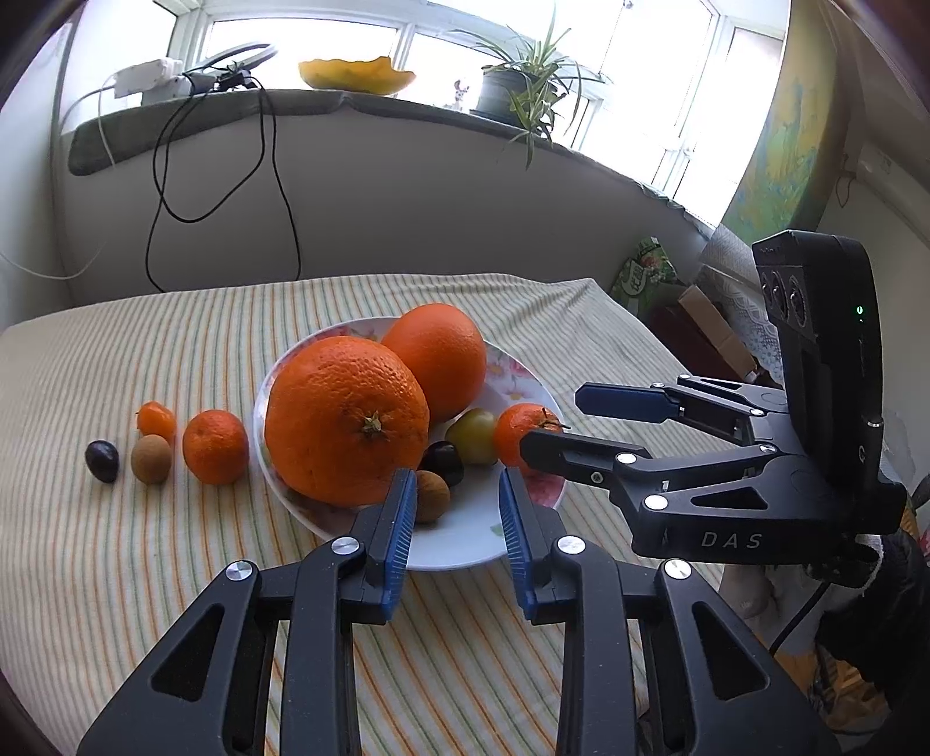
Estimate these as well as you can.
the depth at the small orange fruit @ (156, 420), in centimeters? 14.5 cm
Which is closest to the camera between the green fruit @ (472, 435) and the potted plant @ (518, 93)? the green fruit
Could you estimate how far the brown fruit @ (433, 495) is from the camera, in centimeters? 15.6 cm
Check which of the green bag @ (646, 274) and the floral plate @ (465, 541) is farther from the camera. the green bag
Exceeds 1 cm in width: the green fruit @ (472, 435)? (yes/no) yes
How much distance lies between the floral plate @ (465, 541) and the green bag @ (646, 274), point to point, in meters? 0.810 m
